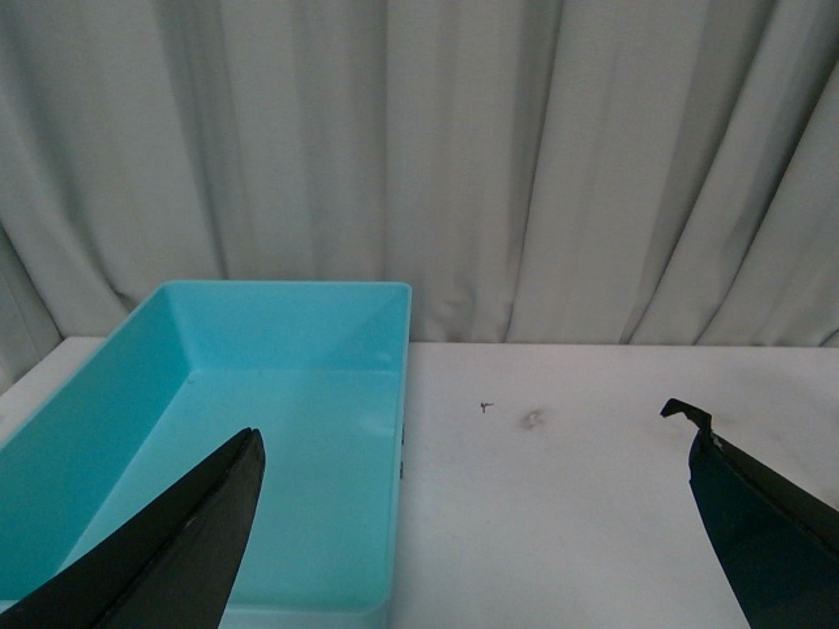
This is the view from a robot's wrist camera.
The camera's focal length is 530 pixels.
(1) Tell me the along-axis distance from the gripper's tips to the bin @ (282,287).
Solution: I'd say 14.6 inches.
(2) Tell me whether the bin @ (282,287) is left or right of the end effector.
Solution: For the bin @ (282,287), it's left.
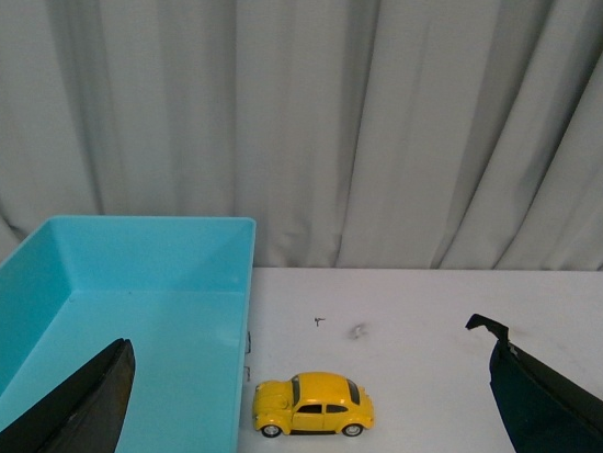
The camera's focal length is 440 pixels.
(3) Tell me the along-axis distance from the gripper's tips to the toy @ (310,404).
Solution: I'd say 6.8 inches.
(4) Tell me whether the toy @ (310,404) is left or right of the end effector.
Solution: For the toy @ (310,404), it's right.
